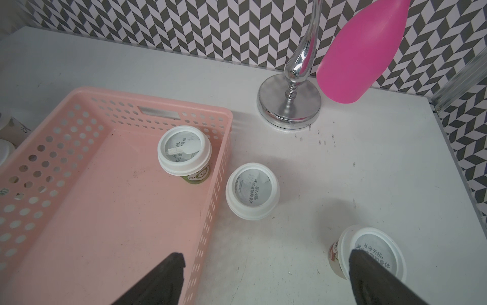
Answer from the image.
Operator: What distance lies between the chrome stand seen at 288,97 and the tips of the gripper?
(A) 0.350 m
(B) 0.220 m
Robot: (A) 0.350 m
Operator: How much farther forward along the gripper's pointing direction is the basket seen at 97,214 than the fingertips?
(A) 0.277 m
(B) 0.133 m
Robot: (B) 0.133 m
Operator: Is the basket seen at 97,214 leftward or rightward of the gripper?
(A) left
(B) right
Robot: (A) left
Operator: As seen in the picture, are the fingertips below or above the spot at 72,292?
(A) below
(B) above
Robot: (B) above
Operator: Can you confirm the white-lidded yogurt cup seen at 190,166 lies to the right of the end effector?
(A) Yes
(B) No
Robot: (B) No
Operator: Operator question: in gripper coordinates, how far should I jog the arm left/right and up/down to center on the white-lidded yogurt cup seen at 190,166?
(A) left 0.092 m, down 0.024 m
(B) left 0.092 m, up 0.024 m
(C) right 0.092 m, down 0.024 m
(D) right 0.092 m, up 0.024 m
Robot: (A) left 0.092 m, down 0.024 m
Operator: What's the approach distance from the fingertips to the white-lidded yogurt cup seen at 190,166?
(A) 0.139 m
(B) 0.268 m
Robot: (A) 0.139 m
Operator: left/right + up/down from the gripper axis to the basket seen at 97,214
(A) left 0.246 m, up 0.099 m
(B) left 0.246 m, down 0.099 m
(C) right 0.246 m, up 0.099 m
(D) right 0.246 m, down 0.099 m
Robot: (B) left 0.246 m, down 0.099 m
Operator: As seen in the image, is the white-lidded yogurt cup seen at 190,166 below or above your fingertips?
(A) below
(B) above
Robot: (B) above
